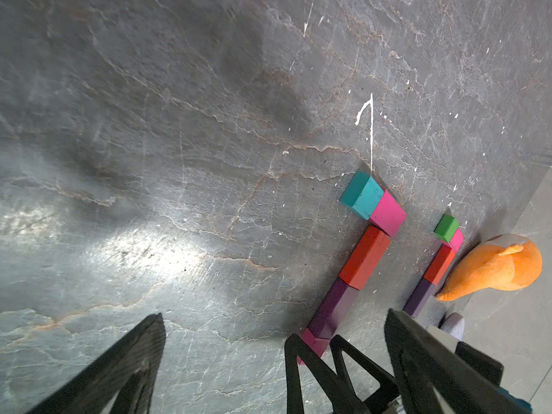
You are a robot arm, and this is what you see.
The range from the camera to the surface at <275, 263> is 186 millimeters.
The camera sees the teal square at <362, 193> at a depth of 190 millimeters.
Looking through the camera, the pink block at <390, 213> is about 223 millimeters away.
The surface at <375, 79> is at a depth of 172 millimeters.
